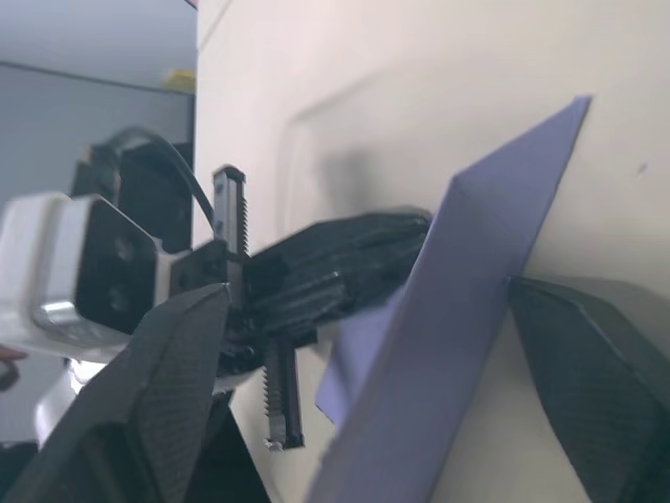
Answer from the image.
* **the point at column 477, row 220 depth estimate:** 91 mm.
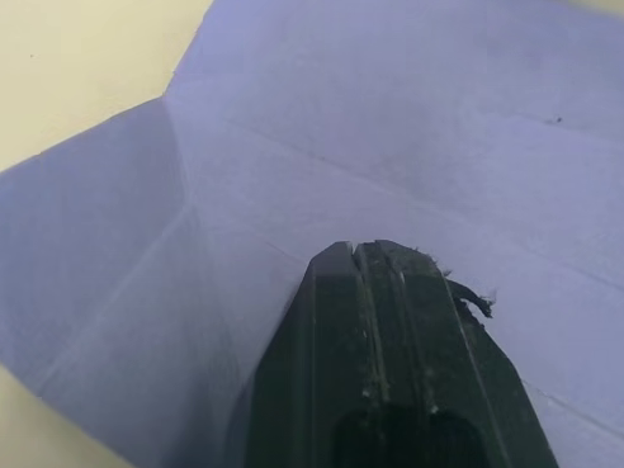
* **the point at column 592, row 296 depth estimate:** 94 mm.
